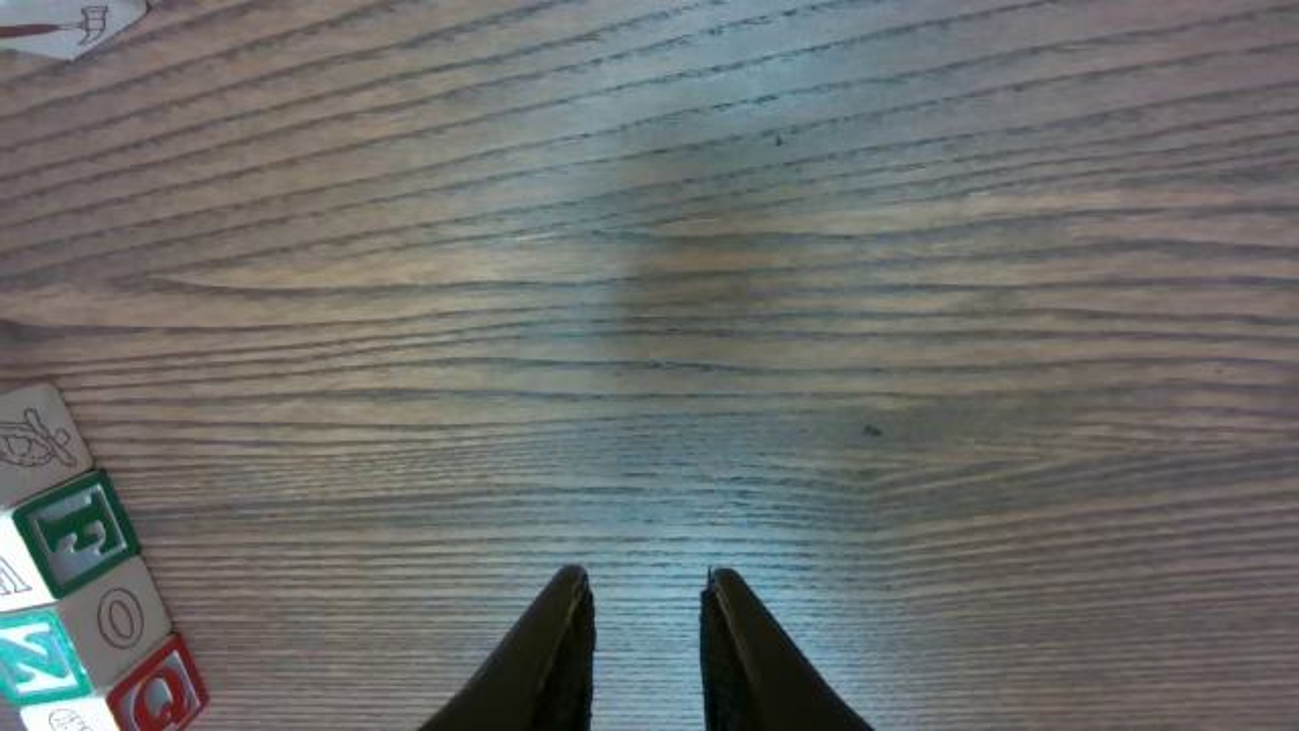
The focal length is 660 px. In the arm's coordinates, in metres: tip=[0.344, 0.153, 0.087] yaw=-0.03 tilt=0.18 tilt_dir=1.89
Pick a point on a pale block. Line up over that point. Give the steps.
Pale block: at (43, 447)
Going straight down, the gripper lands at: (666, 401)
Error right in the image: about -0.188 m
Error up in the image: about -0.018 m
Image right, in the arm's axes = (cos(yaw), sin(yaw)) = (cos(-0.03), sin(-0.03)) = (1.000, -0.030)
Image up, in the arm's axes = (-sin(yaw), cos(yaw)) = (0.030, 1.000)
Move = error right * image right + error up * image up = -0.188 * (1.000, -0.030) + (-0.018) * (0.030, 1.000) = (-0.189, -0.012) m
New position = tip + move = (0.344, 0.153) + (-0.189, -0.012) = (0.155, 0.141) m
Distance to move = sqrt((-0.189)^2 + (-0.012)^2) = 0.189 m
Already lined up (within 0.02 m)? 0.189 >= 0.02, so no
